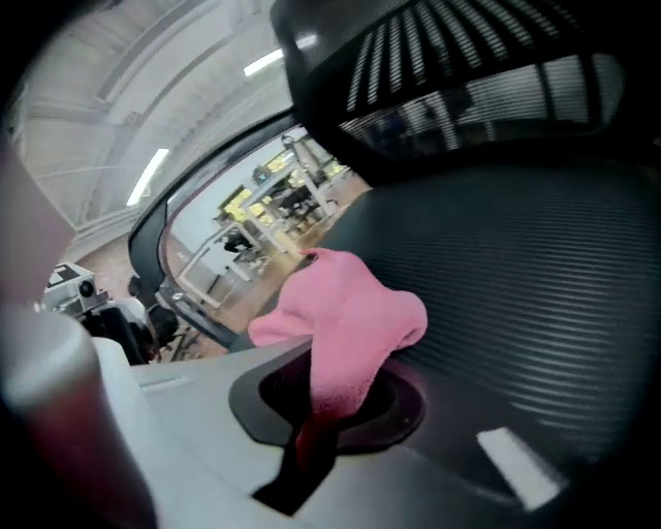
Between the spot at pixel <378, 225> and the spot at pixel <280, 270>, which is nearer the lens? Answer in a sentence.
Measured from the camera, the closer of the spot at pixel <280, 270> and the spot at pixel <378, 225> is the spot at pixel <378, 225>.

Between the spot at pixel <389, 270> and the spot at pixel <375, 251>, which is nearer the lens? Answer in a sentence.
Measured from the camera, the closer of the spot at pixel <375, 251> and the spot at pixel <389, 270> is the spot at pixel <389, 270>.

Between the spot at pixel <243, 256> and the spot at pixel <196, 319>, which is nearer the lens? Answer in a sentence.
Measured from the camera, the closer of the spot at pixel <196, 319> and the spot at pixel <243, 256> is the spot at pixel <196, 319>.

The spot at pixel <397, 154> is how far from the camera? In cm, please. Answer in a sentence.
The spot at pixel <397, 154> appears at a camera distance of 18.3 centimeters.

Find the distance between the spot at pixel <196, 319> and the spot at pixel <375, 251>. In cm, please. Answer in a sentence.
A straight line from the spot at pixel <196, 319> to the spot at pixel <375, 251> would be 24.7 centimeters long.

